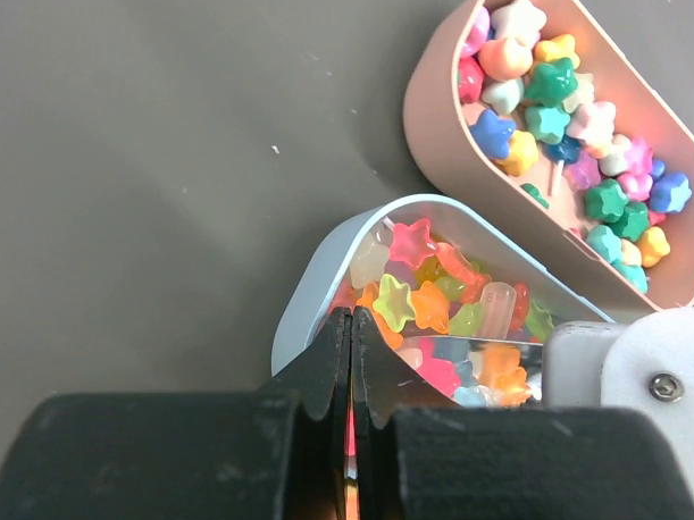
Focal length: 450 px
**Can you see whether point (211, 305) or point (519, 75) is farther from the camera?**
point (519, 75)

**So how far away from us is the pale blue tray located at (303, 295) in this picture? Roughly is fine. Spell it out.**
sixteen centimetres

**Ranking point (604, 151) and point (605, 422) by distance from the camera, which comes out farther?**
point (604, 151)

**How far into the scene is point (148, 258), counting from the camera? Roughly is fine. Spell it out.**
fifteen centimetres

**If you measured straight from the pale blue tray located at (303, 295) to point (262, 286) with a ruler, what would you get? Roughly is fine. Spell it out.**
two centimetres

**From the camera, how far is point (262, 286)? Roughly is fine. Spell it out.**
seventeen centimetres

**From this vantage point, how far off is point (1, 351)? Roughly is fine. Spell it out.**
fourteen centimetres

